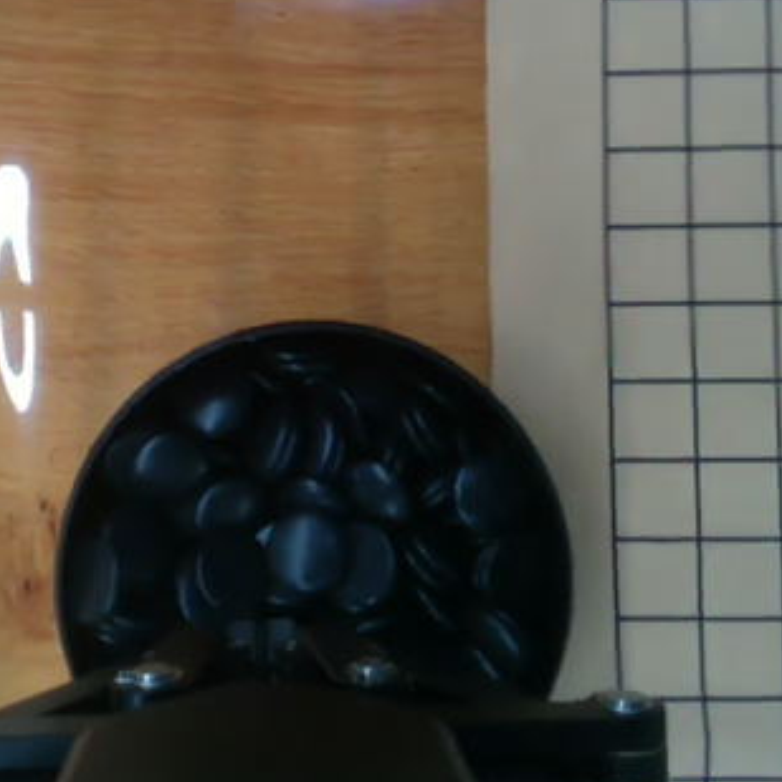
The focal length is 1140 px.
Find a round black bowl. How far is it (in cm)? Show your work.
Position in the image: (307, 398)
Opposite edges: (75, 492), (563, 514)
Span in pixels = sqrt((563 - 75)^2 + (514 - 492)^2) = 488 px
Physical span ≈ 12.5 cm
Distance from the camera = focal length * physical span / span in pixels = 1140 * 12.5 / 488 = 29.2 cm
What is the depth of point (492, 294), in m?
0.334
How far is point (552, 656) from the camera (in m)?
0.293
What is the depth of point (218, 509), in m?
0.293
